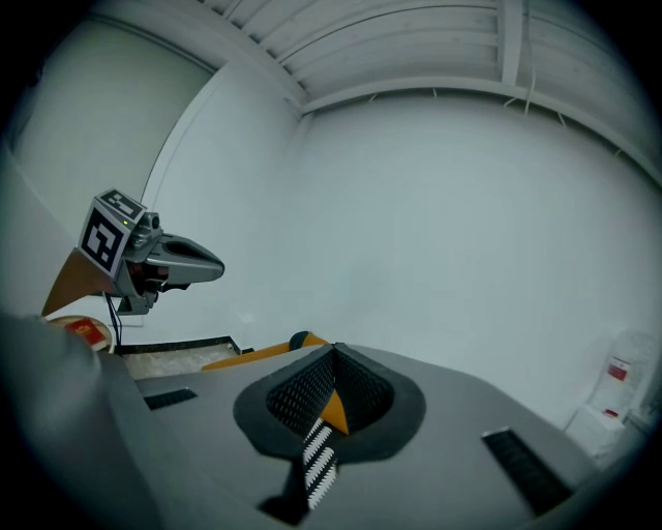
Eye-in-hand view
Tell me how far into the scene the spot at pixel <398, 151> sits, measured from the camera. (in centimeters) No need to be exact.
Answer: Looks like 85 centimeters.
How far away from the viewer does the spot at pixel <227, 231> sit (centimeters)? No need to be exact.
Answer: It's 111 centimeters away.
distance from camera to the spot at pixel <267, 135> (centimeters)? No need to be exact.
Answer: Maybe 111 centimeters.
i need the depth for the spot at pixel <353, 391>
(in centimeters) No need to be exact.
Answer: It's 8 centimeters away.
Between the spot at pixel <227, 231> and the spot at pixel <380, 157>, what's the distance (centimeters)? No need to be exact.
Answer: Approximately 129 centimeters.
what is distance between the spot at pixel <267, 135> and the spot at pixel <266, 130>
(in centimeters) No need to be exact.
Answer: That's roughly 4 centimeters.
I'm trying to tell which is farther from the camera, the spot at pixel <266, 130> or the spot at pixel <380, 157>.
Answer: It would be the spot at pixel <266, 130>.
Tell me how far it is between the spot at pixel <398, 151> and the spot at pixel <353, 391>. (in centimeters) No need to be exact.
Answer: Estimated: 121 centimeters.
